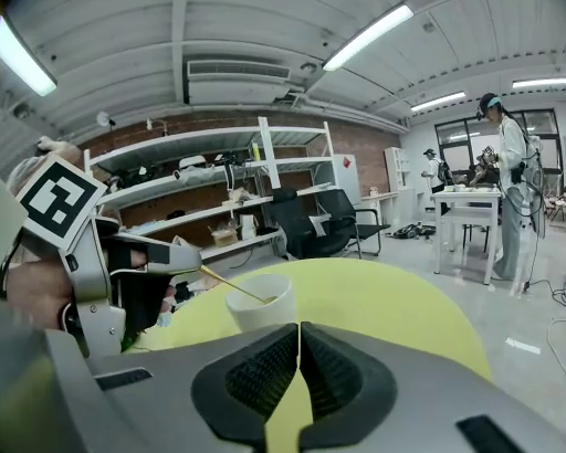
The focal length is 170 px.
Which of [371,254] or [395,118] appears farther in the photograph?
[395,118]

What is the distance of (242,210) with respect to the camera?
9.016ft

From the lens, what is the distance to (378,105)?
3508mm

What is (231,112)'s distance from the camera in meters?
2.587

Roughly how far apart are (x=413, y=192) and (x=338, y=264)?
5.394 m

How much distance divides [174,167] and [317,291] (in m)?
2.705

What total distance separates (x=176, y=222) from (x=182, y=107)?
1844 mm

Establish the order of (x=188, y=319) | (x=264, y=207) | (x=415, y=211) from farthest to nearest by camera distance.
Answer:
(x=415, y=211) → (x=264, y=207) → (x=188, y=319)

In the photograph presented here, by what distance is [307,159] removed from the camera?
2469 mm

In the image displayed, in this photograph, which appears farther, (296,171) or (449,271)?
(296,171)

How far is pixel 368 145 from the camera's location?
418.1cm

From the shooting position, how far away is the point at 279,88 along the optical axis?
7.674 ft

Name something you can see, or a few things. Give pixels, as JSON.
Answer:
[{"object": "cup", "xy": [261, 298]}, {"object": "spoon handle", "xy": [231, 283]}]

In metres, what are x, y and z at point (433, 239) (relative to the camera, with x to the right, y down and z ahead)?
(2.663, 0.182, 2.301)

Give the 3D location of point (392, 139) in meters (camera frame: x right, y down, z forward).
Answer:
(3.702, -3.075, 4.768)

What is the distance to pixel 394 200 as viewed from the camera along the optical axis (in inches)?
149.65

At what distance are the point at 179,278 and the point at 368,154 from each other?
5240mm

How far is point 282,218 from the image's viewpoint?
2050 mm
